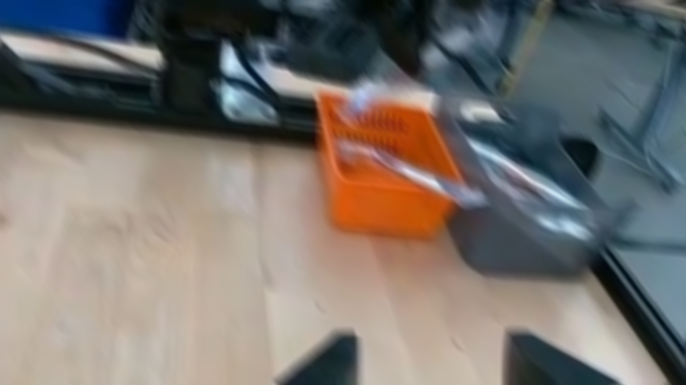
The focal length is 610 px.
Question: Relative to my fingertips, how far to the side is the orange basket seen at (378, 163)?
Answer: Left 4 mm

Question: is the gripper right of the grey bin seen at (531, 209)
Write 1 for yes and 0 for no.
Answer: 0

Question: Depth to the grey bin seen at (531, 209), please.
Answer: Roughly 495 mm

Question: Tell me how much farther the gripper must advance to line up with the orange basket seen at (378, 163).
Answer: Roughly 439 mm

